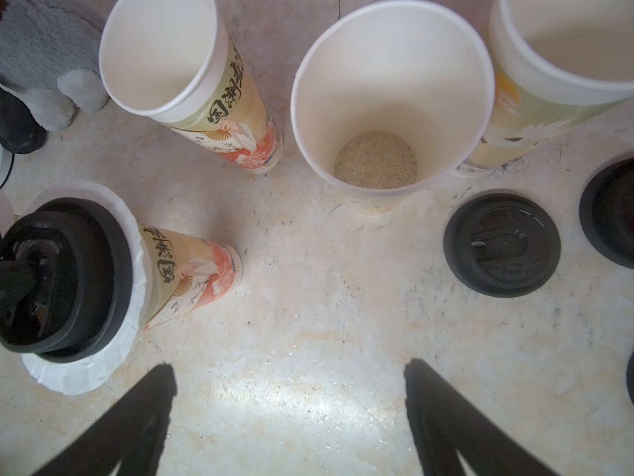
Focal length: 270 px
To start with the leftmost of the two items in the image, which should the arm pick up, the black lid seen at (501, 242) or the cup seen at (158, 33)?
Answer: the cup
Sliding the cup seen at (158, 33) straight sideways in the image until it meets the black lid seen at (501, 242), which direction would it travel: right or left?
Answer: right
